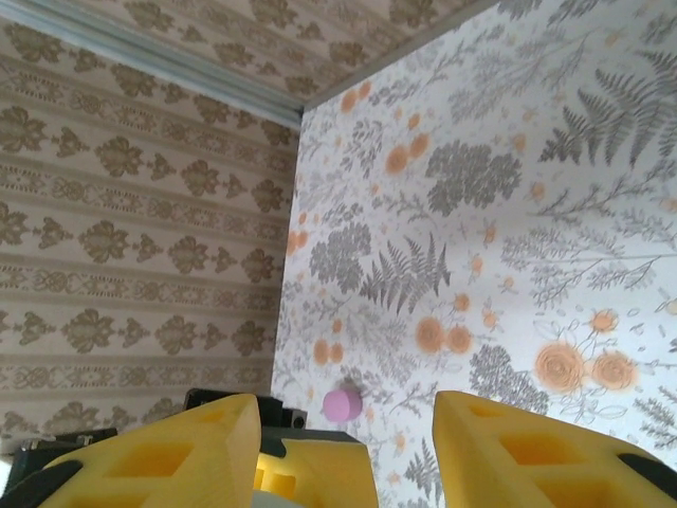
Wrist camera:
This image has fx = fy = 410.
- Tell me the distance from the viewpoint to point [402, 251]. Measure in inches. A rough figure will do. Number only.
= 21
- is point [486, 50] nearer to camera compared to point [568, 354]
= No.
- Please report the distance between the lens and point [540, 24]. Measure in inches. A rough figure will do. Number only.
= 16
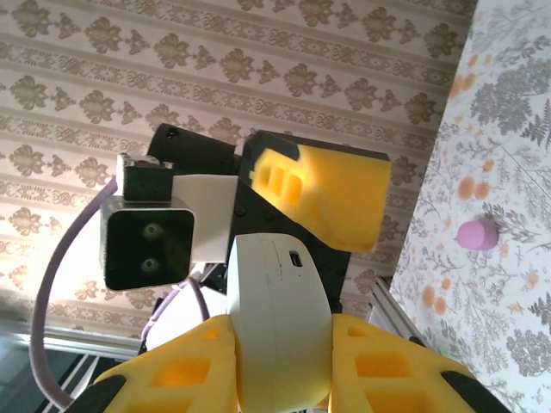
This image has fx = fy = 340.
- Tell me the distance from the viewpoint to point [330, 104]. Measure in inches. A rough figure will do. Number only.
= 29
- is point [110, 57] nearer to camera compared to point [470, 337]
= No.
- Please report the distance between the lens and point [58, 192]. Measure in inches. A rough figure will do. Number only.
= 29
